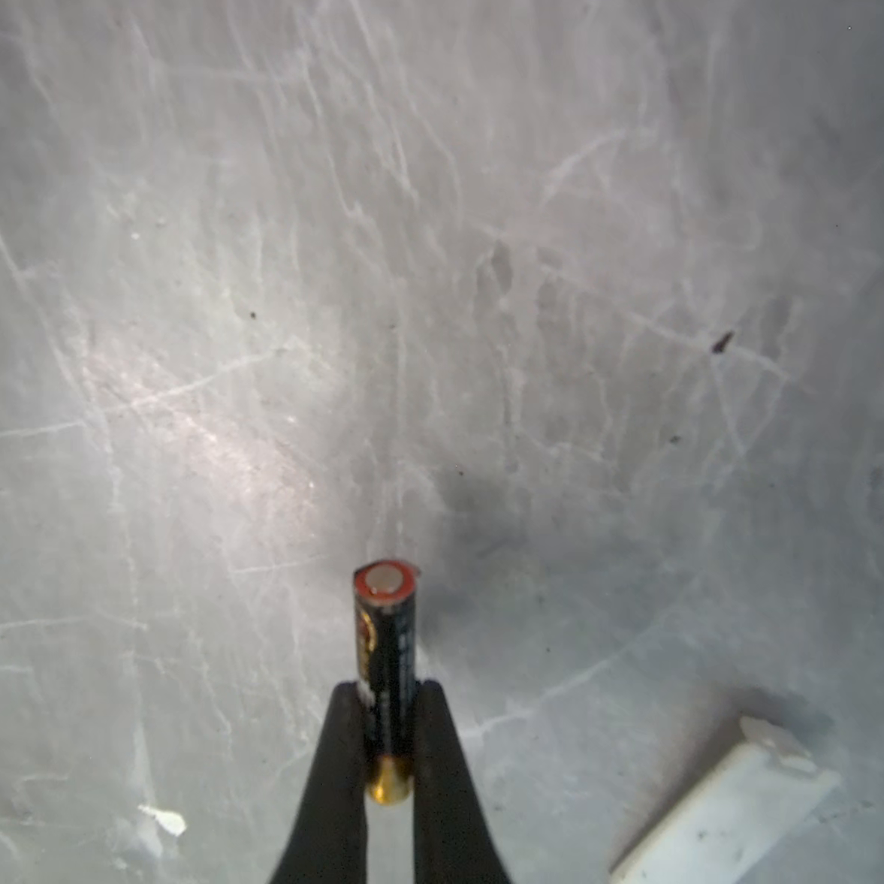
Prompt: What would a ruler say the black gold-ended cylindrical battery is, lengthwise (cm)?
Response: 4.4 centimetres end to end.

